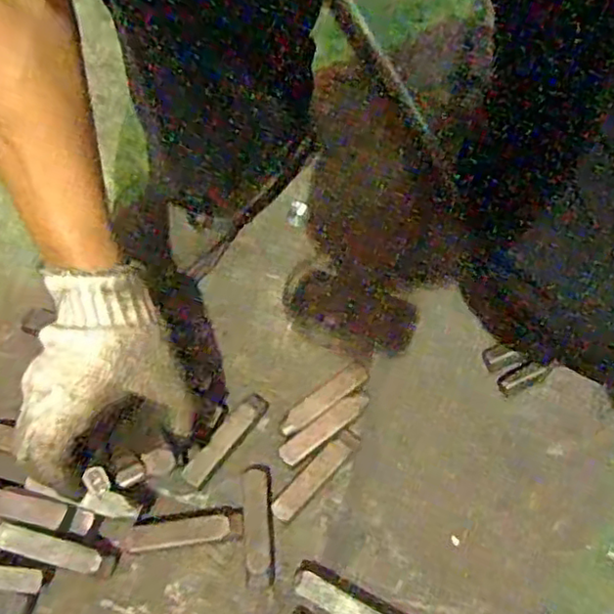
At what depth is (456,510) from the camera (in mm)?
497

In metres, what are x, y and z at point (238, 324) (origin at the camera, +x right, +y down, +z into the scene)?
(-0.060, 0.017, 0.571)

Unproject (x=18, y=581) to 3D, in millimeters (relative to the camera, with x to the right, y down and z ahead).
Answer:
(-207, 199, 467)

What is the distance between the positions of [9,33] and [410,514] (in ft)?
1.39

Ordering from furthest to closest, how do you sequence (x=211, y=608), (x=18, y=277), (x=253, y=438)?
(x=18, y=277) > (x=253, y=438) > (x=211, y=608)

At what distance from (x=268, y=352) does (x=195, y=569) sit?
18.4 cm

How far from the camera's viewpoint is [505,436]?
52.1 centimetres

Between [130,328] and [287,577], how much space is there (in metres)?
0.22

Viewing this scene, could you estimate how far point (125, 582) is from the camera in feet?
1.56

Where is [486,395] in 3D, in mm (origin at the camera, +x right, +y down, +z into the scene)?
(155, 77, 534)

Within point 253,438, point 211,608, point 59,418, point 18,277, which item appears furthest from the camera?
point 18,277

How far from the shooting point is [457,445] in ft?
1.70

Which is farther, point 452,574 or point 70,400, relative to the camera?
point 452,574

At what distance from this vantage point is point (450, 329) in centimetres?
55.9

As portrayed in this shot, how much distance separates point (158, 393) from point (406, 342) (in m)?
0.23

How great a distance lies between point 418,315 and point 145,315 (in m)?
0.25

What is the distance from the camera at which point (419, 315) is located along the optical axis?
0.57m

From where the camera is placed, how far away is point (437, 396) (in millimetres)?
537

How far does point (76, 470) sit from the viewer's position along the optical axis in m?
0.40

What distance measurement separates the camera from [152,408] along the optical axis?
0.43 m

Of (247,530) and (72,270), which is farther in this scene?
(247,530)

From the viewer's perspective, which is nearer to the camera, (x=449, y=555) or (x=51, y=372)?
(x=51, y=372)

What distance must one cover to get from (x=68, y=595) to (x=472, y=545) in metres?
0.30
